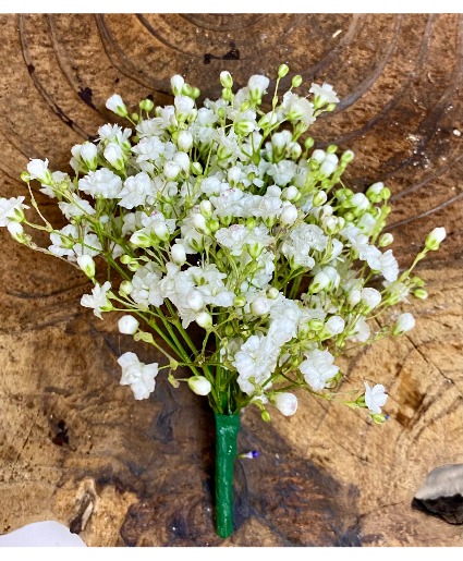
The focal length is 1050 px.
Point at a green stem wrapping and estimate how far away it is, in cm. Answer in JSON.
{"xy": [224, 471], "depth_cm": 34.6}
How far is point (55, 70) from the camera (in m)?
0.348
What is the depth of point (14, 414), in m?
0.353
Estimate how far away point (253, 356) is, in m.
0.300
